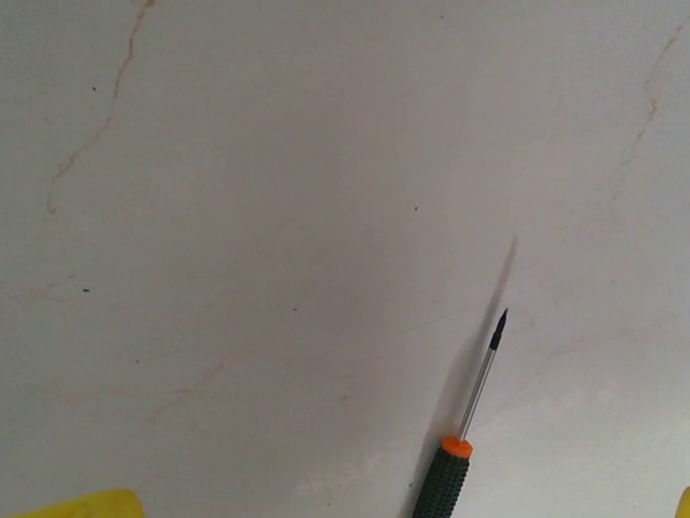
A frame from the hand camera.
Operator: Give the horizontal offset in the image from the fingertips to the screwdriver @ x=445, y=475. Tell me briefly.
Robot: For the screwdriver @ x=445, y=475: 1.4 cm to the right.
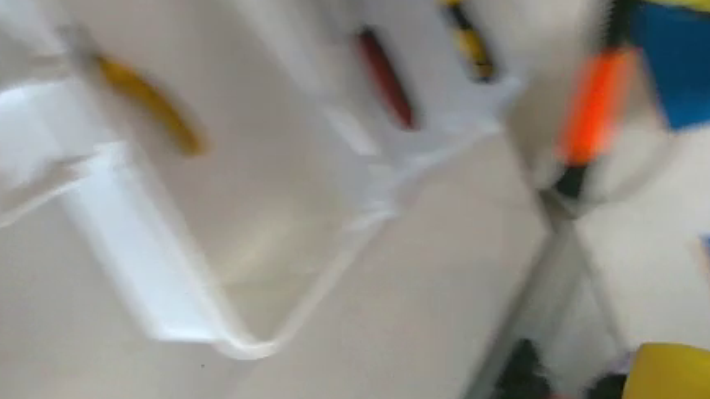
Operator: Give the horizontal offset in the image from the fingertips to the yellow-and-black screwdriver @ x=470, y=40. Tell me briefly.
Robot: For the yellow-and-black screwdriver @ x=470, y=40: 10.3 cm to the right.
